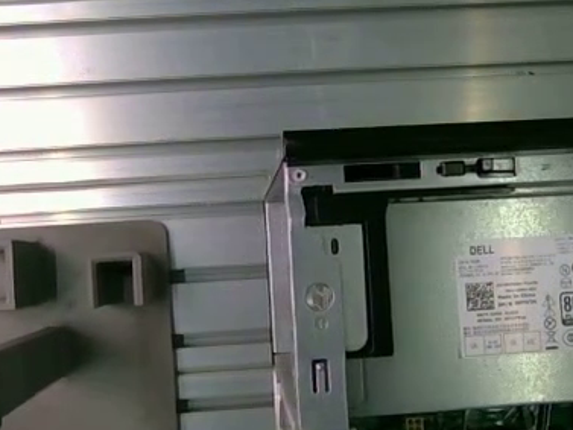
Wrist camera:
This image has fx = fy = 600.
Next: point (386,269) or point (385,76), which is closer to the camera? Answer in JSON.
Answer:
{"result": "point (386,269)"}
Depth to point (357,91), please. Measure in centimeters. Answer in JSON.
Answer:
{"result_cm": 38.6}
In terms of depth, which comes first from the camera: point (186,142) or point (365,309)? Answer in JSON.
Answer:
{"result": "point (365,309)"}
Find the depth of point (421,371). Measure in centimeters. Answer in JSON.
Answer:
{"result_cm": 21.7}
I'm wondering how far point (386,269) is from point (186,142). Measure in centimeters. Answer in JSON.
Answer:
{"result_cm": 20.5}
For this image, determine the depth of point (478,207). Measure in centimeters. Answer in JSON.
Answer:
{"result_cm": 22.2}
